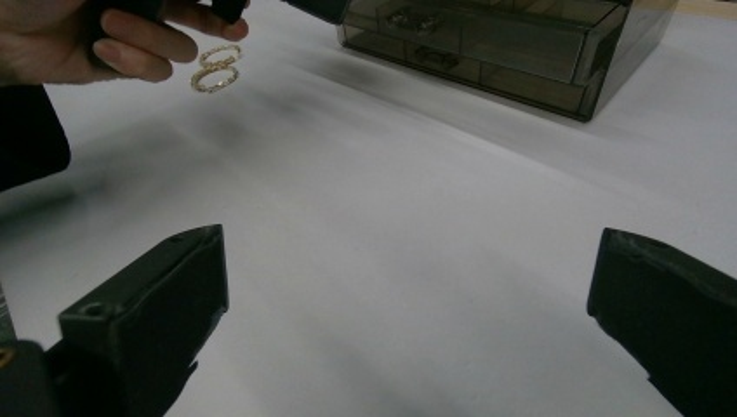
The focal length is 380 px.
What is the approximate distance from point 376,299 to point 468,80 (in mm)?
190

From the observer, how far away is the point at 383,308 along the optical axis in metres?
0.174

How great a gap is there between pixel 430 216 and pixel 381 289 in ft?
0.165

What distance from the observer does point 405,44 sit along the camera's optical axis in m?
0.306

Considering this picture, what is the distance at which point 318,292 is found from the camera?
18.4 cm

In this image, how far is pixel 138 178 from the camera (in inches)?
10.57

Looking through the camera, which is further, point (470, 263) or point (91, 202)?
point (91, 202)

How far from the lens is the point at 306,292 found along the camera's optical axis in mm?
186

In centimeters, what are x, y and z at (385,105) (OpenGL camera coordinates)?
(1.3, 7.7, -28.2)

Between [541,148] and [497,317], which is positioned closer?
[497,317]

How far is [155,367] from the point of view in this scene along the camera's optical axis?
0.066 metres

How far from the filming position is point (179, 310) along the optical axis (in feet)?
0.237

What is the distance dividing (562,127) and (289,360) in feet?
0.692

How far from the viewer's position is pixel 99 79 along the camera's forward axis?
0.238 metres

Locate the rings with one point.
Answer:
(212, 70)

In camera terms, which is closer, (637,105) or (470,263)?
(470,263)

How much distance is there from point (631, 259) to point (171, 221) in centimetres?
23.7

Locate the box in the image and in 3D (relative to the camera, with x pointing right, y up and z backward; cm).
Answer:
(511, 44), at (9.3, 10.6, -24.4)

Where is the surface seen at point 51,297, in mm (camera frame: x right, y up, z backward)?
(-176, -50, -208)
